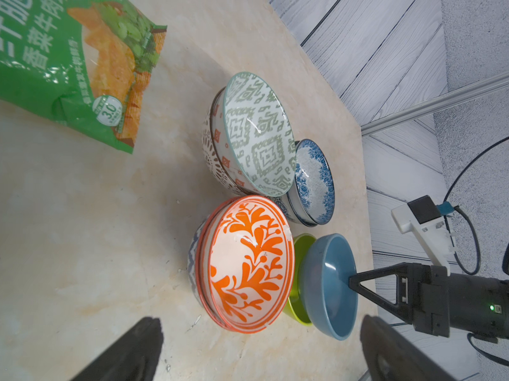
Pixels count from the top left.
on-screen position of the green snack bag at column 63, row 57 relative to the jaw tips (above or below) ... above
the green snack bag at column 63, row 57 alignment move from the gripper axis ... left: 119 mm, up: 103 mm
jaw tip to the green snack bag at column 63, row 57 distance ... 184 mm
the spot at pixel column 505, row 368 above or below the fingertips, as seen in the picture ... below
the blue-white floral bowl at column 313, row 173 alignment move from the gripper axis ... right: 97 mm, down: 30 mm
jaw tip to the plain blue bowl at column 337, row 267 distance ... 238 mm
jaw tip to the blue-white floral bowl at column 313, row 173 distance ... 278 mm
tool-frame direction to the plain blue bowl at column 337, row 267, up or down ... down
